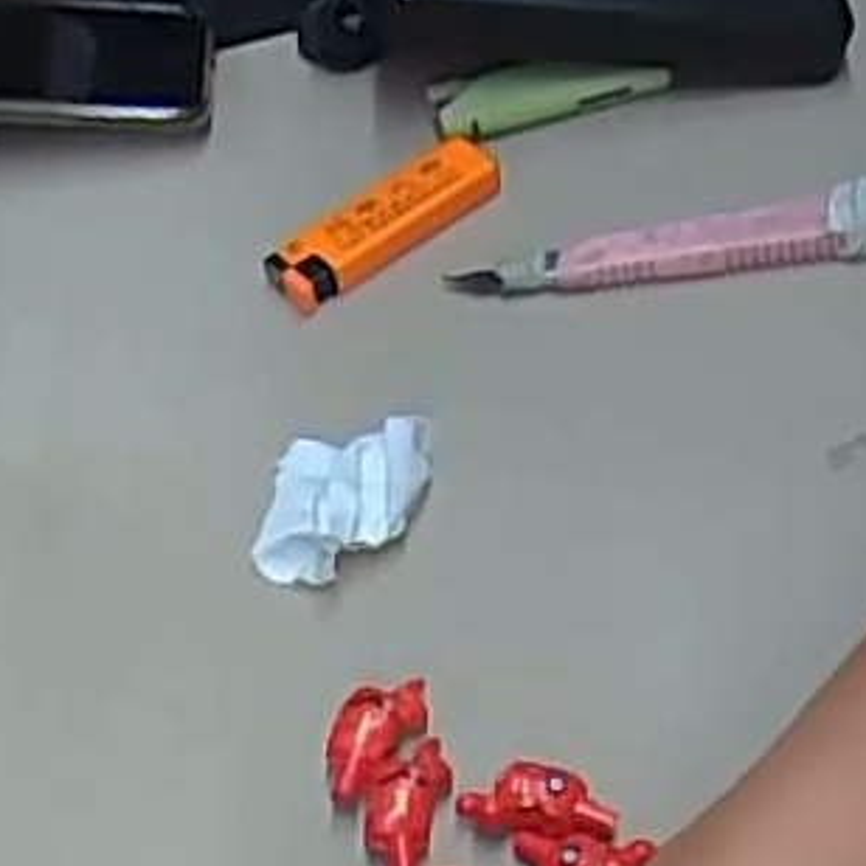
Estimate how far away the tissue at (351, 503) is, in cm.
46.5
